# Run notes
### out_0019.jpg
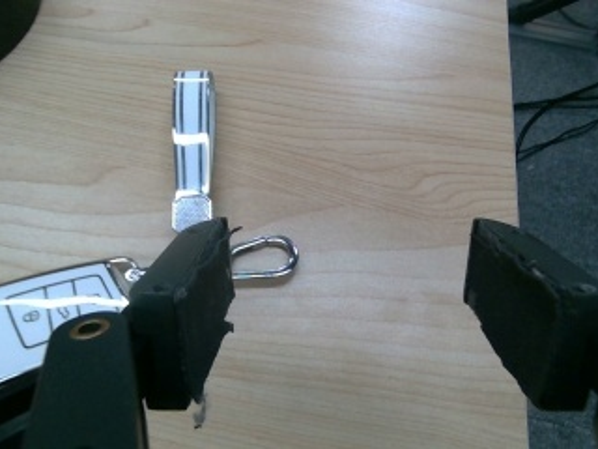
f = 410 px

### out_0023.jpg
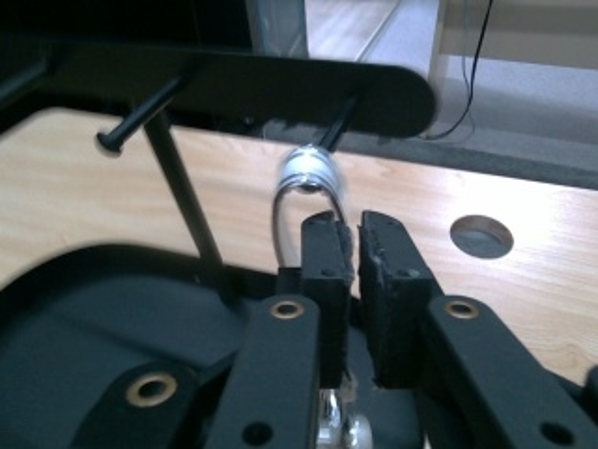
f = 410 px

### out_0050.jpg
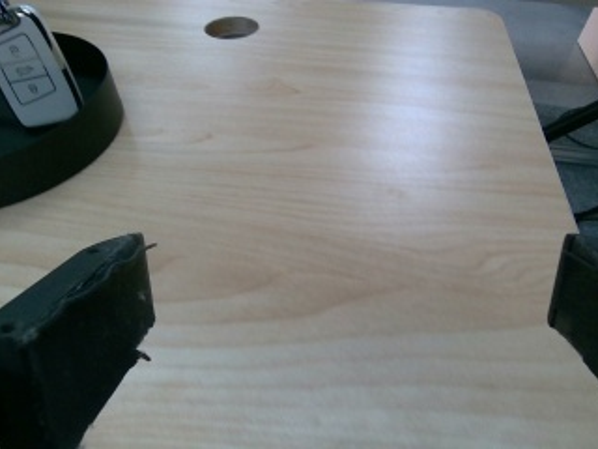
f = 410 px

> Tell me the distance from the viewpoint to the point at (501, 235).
20.4 cm
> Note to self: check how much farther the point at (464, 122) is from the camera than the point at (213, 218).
5.2 cm
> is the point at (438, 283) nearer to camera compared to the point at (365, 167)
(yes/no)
yes
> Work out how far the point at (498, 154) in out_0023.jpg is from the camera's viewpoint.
150.0 cm
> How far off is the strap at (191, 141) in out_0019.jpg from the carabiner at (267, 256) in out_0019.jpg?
6.3 cm
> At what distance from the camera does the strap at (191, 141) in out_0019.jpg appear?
18.5 cm
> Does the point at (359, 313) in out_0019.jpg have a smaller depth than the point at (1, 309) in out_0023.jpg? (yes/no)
yes
